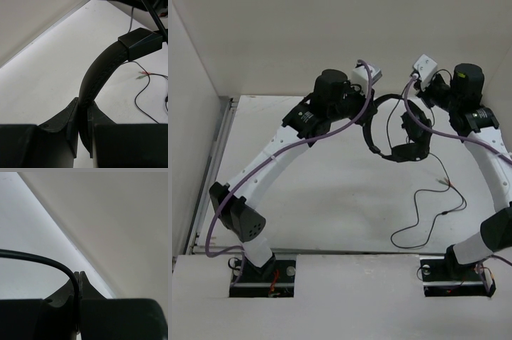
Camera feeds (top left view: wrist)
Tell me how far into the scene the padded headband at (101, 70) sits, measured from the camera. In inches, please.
4.0in

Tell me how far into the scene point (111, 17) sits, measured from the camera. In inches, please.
25.4in

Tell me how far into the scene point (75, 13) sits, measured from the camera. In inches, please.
25.6in

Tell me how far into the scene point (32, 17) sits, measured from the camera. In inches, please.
21.3in

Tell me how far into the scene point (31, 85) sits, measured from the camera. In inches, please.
20.5in

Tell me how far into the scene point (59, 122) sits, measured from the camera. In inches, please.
3.2in

